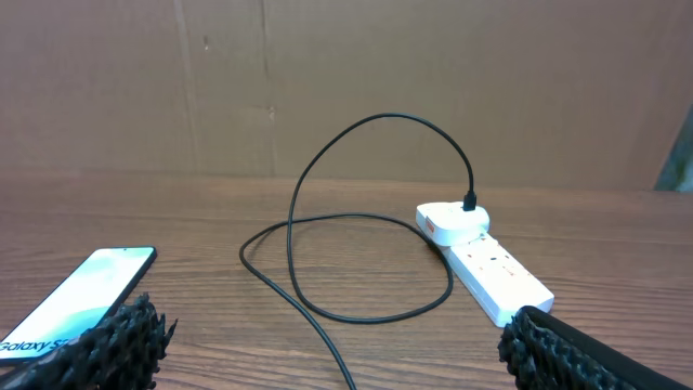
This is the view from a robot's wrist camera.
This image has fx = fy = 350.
Query: Along the approach vector, what's the offset from the TCP to the phone?
A: 34 cm
B: 21 cm
Result: B
Query: The phone on the left side of the tool?
A: No
B: Yes
Result: B
